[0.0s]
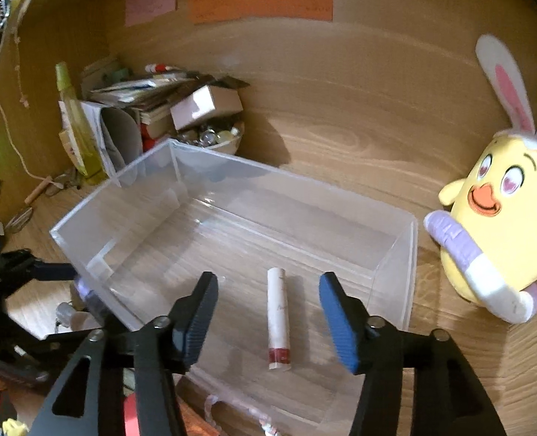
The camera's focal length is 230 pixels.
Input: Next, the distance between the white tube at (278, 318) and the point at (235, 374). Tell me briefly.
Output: I'd say 0.054m.
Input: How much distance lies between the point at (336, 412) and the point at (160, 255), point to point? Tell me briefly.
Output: I'd say 0.212m.
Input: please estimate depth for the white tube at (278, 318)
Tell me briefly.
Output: It's roughly 0.158m from the lens.
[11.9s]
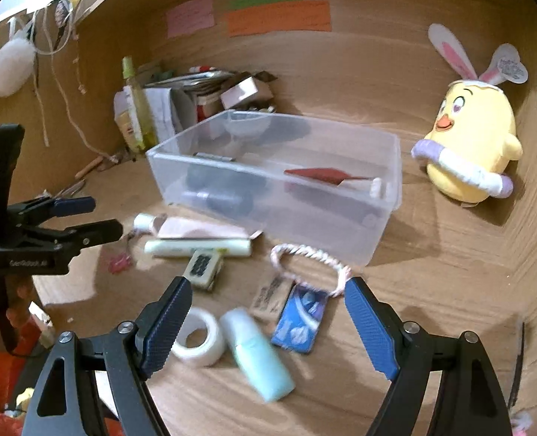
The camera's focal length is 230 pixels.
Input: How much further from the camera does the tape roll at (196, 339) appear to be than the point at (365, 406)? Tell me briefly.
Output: About 0.047m.
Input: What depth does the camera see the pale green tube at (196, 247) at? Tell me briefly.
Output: The pale green tube at (196, 247) sits about 0.204m away.
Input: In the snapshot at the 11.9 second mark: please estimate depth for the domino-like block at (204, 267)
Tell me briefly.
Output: Estimated at 0.184m.
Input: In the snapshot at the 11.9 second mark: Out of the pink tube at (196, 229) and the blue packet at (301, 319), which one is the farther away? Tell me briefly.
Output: The pink tube is farther.
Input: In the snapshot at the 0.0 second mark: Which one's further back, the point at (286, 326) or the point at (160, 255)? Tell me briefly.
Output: The point at (160, 255) is further away.
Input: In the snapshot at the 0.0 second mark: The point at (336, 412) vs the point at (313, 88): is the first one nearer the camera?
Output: Yes
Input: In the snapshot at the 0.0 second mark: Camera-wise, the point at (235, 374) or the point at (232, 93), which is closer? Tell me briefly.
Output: The point at (235, 374) is closer to the camera.
